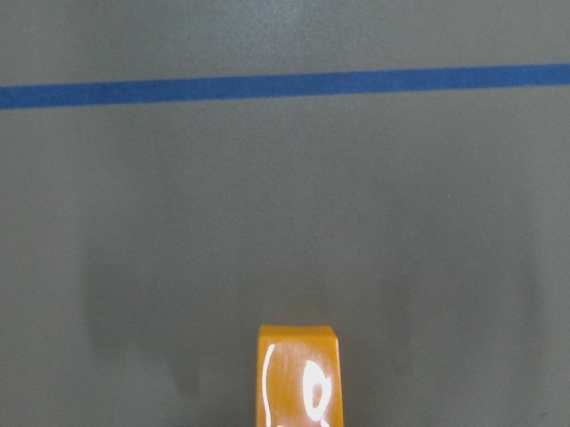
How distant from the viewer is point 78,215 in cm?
17.6

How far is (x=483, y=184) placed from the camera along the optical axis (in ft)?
0.600

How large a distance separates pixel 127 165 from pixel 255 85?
0.065m

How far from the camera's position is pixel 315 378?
0.483ft

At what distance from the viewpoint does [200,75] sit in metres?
0.180

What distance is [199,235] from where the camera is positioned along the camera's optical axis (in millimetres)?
177

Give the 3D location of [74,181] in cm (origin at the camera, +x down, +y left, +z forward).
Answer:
(-1.3, 9.1, 17.6)

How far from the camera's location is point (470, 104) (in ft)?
0.603

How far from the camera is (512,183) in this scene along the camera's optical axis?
0.601 ft

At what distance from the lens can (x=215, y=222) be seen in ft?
0.583

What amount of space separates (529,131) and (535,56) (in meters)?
0.034

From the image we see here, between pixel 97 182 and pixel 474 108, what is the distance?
0.169 m

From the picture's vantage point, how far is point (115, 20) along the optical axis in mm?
179

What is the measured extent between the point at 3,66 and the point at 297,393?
182 millimetres

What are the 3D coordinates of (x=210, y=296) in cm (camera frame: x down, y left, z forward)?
(3.6, 3.2, 17.6)

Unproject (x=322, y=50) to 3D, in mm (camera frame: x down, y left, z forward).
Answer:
(-72, -16, 182)

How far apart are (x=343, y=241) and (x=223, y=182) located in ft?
0.190

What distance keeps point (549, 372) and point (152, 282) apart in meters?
0.178
